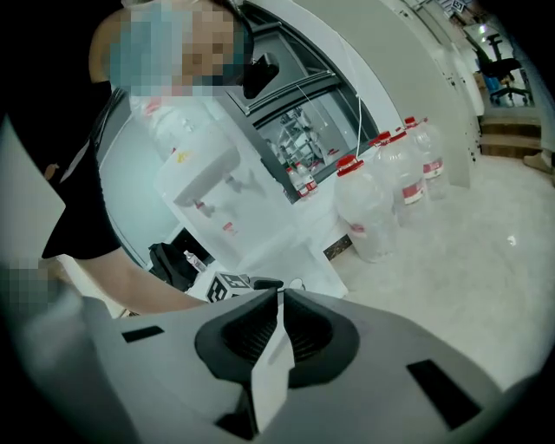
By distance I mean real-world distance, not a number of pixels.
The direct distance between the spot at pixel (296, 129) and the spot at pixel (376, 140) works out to 78.3 centimetres.
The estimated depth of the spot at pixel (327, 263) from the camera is 51.0 centimetres.
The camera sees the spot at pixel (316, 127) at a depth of 113.5 centimetres.
